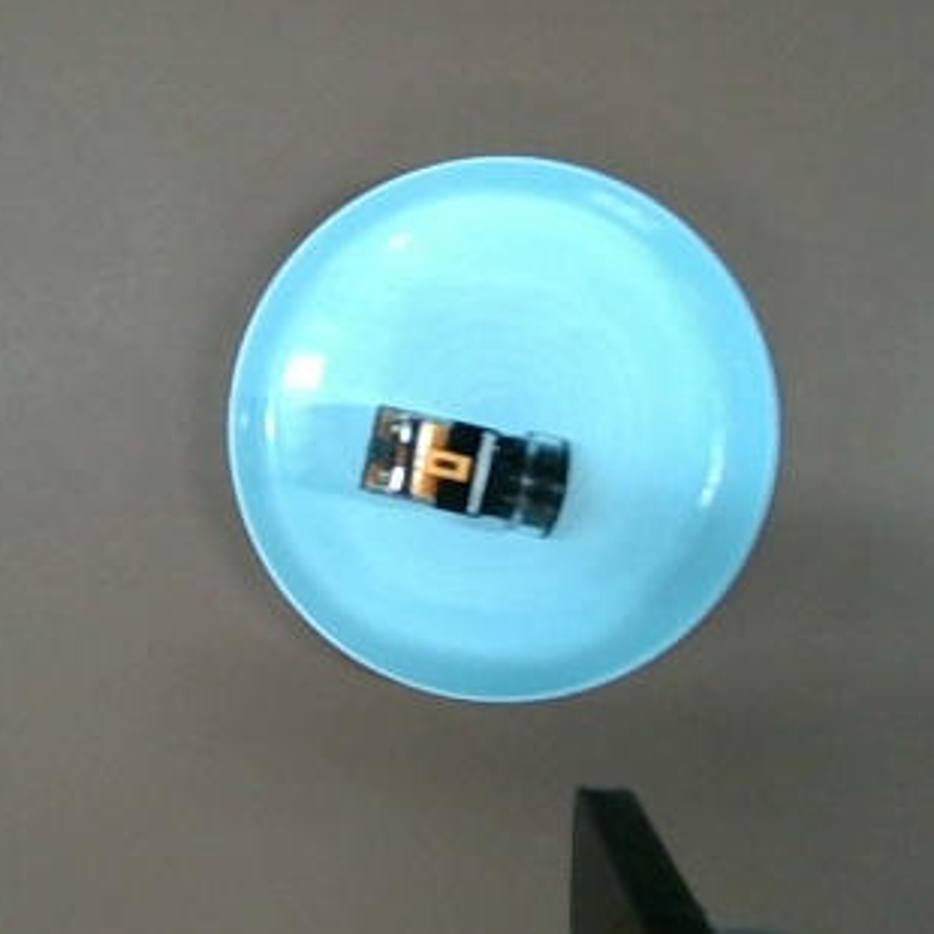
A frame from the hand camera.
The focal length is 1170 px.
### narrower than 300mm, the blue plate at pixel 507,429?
Yes

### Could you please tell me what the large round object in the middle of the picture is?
It is a light blue plate.

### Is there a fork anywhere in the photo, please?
No, there isn't.

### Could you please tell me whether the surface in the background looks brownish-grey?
Yes, it does.

